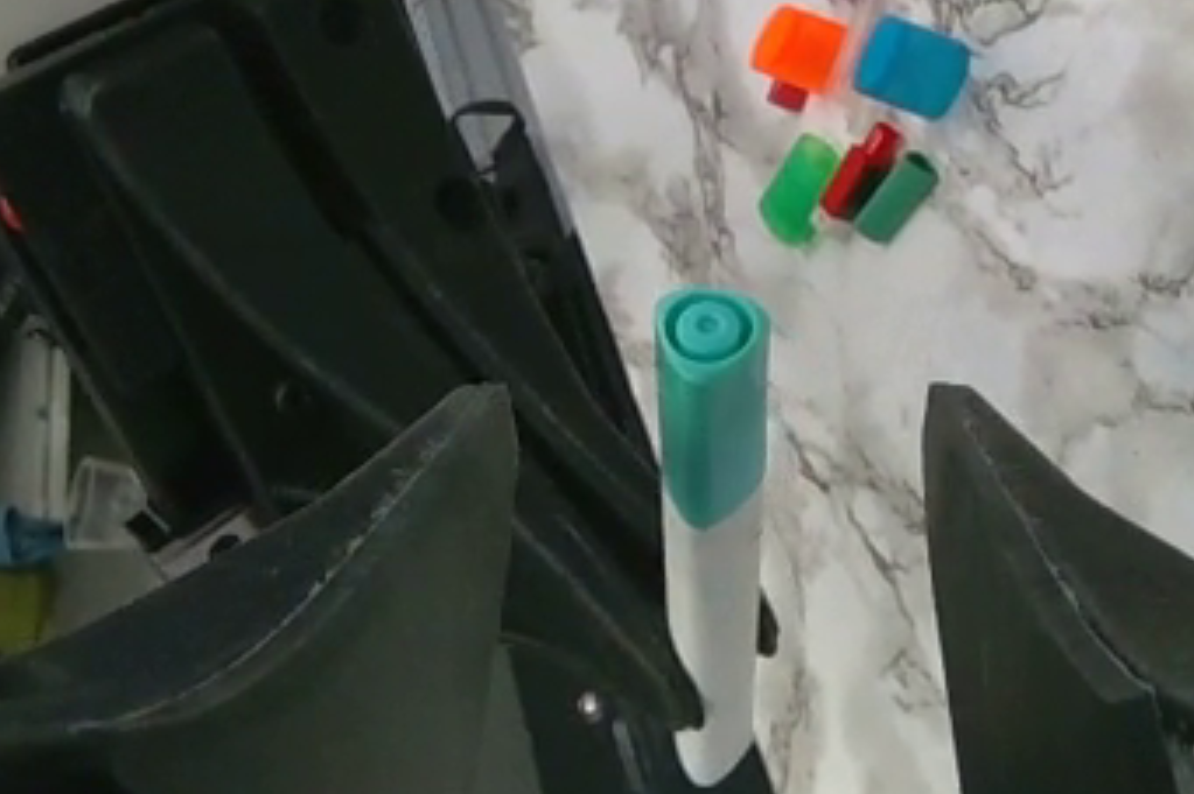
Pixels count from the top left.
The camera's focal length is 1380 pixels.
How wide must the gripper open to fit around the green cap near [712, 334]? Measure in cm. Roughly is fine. ~1 centimeter.
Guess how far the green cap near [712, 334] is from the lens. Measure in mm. ~142 millimeters.
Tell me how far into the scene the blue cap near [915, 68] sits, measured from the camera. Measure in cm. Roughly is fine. ~42 centimeters.
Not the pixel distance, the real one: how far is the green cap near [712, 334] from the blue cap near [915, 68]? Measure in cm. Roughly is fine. ~29 centimeters.
